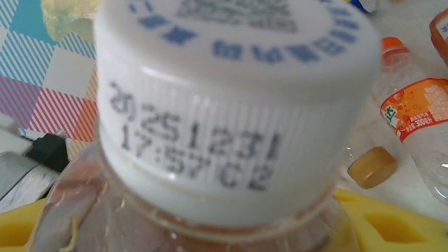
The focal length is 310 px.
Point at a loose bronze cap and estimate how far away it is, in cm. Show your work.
Position in the image: (373, 167)
Edge pixels: (355, 182), (390, 154)
Size in the image = sqrt((390 - 355)**2 + (182 - 154)**2) = 45 px
Actual size ~ 3.9 cm
Distance = focal length * actual size / size in the image = 310 * 3.9 / 45 = 26.9 cm
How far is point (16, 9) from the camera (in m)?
0.586
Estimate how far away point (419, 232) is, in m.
0.062
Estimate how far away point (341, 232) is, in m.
0.063
